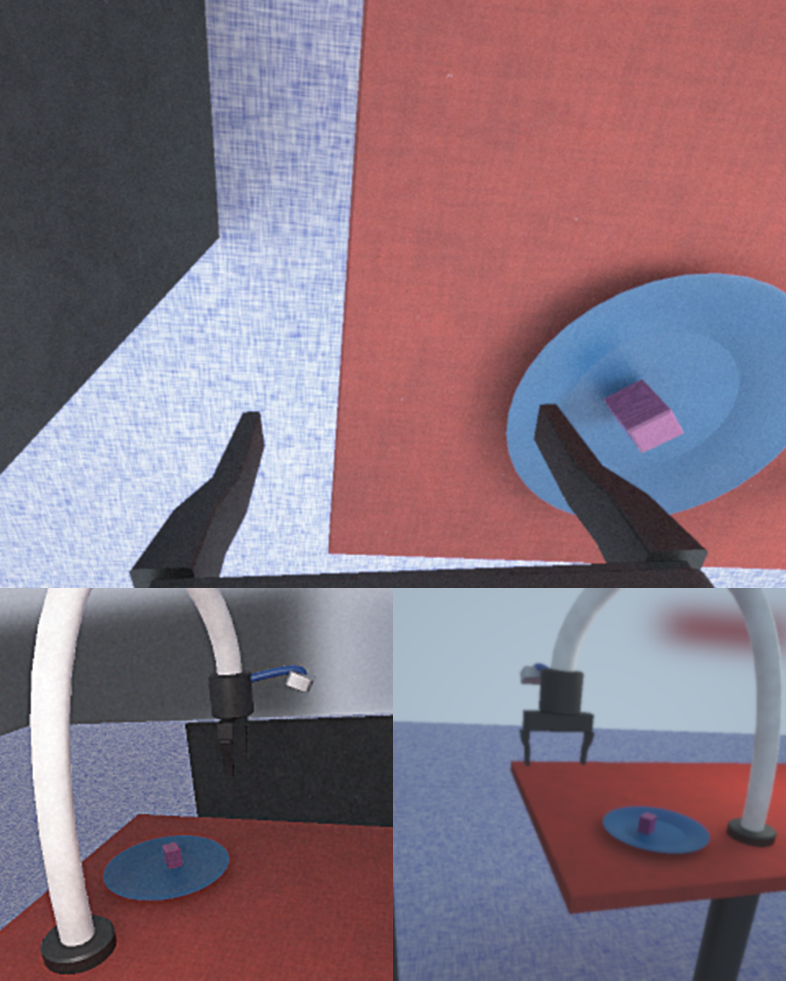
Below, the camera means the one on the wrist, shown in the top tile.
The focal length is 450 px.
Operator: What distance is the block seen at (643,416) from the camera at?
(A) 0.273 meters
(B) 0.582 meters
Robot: (A)
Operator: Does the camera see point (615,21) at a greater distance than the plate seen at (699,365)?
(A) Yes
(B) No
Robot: (B)
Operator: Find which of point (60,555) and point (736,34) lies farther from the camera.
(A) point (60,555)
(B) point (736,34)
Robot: (A)
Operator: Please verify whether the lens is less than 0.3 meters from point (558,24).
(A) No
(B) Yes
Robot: (B)
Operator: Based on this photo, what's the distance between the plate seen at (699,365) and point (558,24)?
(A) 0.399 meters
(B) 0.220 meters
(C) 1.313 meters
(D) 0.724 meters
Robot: (B)
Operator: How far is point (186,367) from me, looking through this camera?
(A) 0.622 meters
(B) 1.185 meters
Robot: (B)
